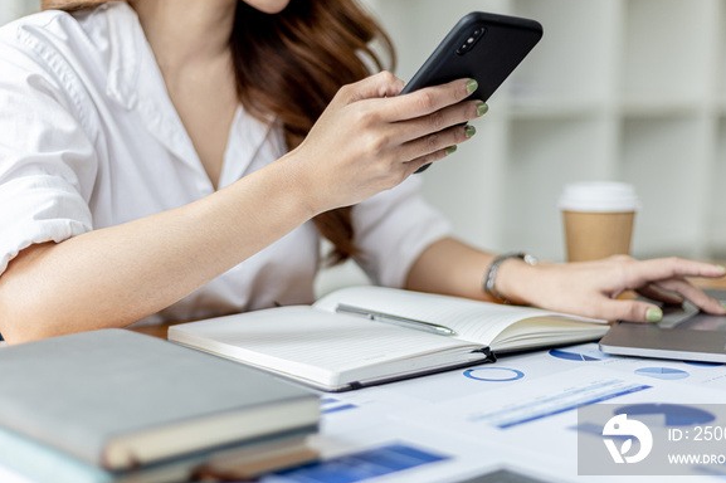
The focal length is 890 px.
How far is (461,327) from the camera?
87 cm

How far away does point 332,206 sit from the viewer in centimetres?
87

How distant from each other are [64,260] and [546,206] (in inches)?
81.2

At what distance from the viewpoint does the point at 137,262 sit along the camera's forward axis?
0.85m

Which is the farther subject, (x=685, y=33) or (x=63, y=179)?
(x=685, y=33)

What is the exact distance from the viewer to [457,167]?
2.46 metres

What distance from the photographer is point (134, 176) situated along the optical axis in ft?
3.75

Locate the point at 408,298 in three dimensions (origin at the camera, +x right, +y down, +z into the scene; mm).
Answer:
(51, 64, 1002)

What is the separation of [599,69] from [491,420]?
213 cm

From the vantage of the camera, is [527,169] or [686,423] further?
[527,169]

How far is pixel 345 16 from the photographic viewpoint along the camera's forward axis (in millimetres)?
1365

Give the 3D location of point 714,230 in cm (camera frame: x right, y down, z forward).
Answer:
(123, -4, 310)

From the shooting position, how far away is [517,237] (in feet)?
8.97

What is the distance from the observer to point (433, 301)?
0.99 metres

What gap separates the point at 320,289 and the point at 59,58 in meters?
1.29

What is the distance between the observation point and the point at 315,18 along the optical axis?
1341mm

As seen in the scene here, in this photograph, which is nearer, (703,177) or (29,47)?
(29,47)

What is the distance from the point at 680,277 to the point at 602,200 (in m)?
0.18

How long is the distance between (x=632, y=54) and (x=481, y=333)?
7.88ft

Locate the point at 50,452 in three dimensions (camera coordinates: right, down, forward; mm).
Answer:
(-170, 115, 487)

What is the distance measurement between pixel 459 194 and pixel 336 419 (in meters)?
1.87

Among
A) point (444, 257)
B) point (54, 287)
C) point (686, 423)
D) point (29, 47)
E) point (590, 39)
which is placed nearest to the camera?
point (686, 423)

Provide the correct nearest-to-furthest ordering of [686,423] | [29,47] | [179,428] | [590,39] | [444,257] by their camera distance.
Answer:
[179,428] → [686,423] → [29,47] → [444,257] → [590,39]
